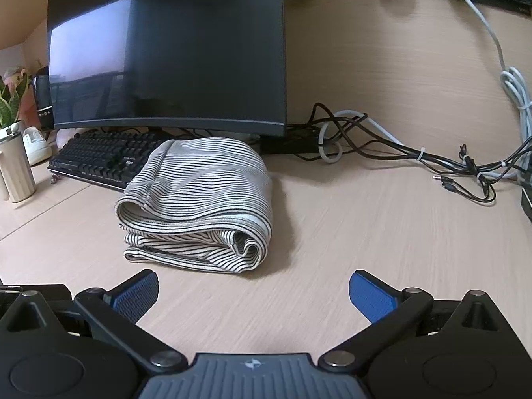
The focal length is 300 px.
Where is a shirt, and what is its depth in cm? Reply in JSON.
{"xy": [202, 207], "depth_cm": 27.4}
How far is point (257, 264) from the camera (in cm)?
25.4
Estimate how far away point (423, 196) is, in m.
0.36
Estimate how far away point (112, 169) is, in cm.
46.7
